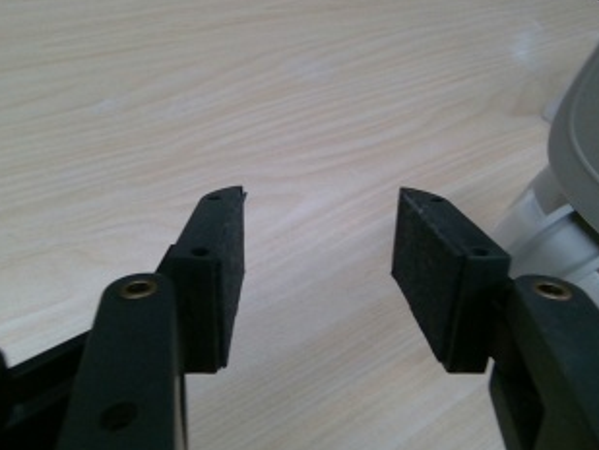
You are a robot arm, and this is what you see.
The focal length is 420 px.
Of the spot at pixel [63, 16] and the spot at pixel [161, 173], which is a longer way from the camera? -> The spot at pixel [63, 16].
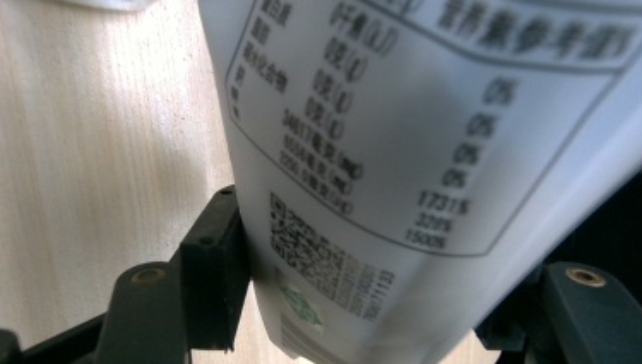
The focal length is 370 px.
Of the spot at pixel [19, 253] and the spot at pixel [225, 334], which is a longer way from the camera? -> The spot at pixel [19, 253].
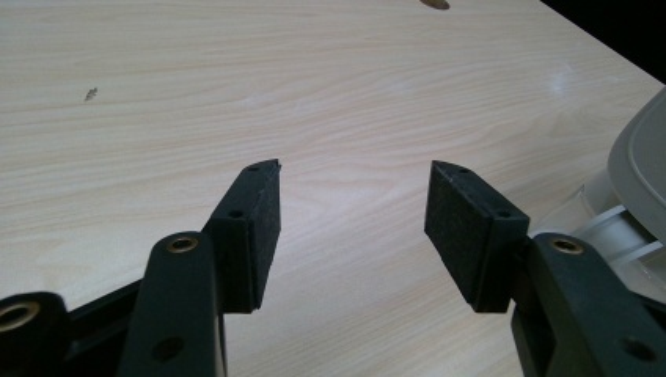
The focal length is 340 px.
Of the spot at pixel [434, 124] and the spot at pixel [641, 195], which is a longer way from the camera? -> The spot at pixel [434, 124].
